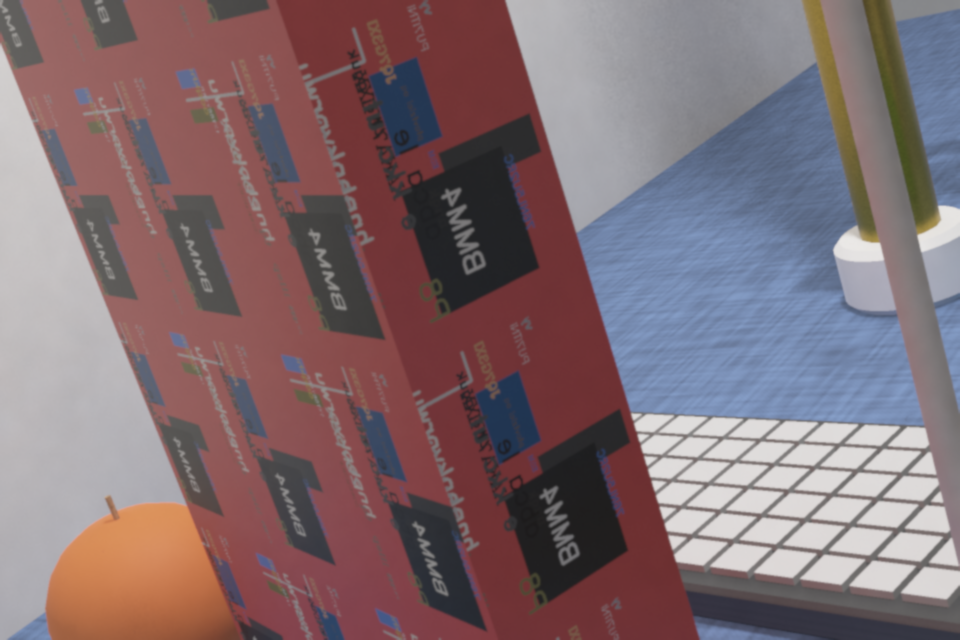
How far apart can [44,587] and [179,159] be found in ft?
1.338

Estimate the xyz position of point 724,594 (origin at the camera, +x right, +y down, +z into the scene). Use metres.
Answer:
(0.085, 0.095, 0.520)

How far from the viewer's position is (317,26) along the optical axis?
317 millimetres

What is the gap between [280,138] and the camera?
1.103ft

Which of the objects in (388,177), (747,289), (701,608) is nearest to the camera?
(388,177)

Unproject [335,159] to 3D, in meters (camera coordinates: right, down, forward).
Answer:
(-0.031, -0.034, 0.321)

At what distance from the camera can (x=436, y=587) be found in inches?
14.58

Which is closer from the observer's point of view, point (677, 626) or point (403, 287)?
point (403, 287)

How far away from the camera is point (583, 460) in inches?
14.34

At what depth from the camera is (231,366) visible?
16.60 inches

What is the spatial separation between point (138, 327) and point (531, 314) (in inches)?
6.73

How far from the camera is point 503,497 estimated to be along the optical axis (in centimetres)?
35.2

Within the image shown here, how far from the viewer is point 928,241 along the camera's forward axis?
0.737 metres

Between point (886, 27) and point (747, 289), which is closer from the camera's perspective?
point (886, 27)

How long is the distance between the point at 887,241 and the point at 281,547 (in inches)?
7.78

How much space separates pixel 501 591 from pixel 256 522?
130mm

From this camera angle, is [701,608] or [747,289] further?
[747,289]

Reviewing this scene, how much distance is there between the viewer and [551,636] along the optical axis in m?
0.363

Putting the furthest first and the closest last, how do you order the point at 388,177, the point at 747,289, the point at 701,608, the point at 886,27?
the point at 747,289, the point at 886,27, the point at 701,608, the point at 388,177

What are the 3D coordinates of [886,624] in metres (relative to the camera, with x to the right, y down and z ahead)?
(0.129, 0.096, 0.474)

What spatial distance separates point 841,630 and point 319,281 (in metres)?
0.235

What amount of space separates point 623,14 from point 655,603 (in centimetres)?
86.1

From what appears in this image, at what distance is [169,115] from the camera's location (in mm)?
382
